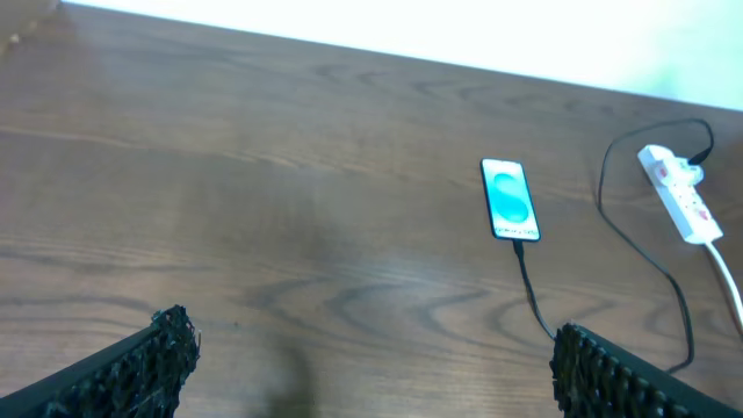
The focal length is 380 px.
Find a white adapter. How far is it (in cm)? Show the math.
Position in the image: (675, 175)
Edges: (660, 146), (712, 239)
Span in the image = √((712 - 660)² + (239 - 146)²) = 107 px
True span ≈ 18.6 cm
Distance from the camera = focal length × true span / span in the image = 380 × 18.6 / 107 = 66.1 cm
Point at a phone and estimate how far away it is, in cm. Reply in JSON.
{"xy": [514, 225], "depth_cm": 57.5}
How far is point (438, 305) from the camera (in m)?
0.488
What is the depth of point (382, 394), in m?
0.418
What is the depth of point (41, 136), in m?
0.540
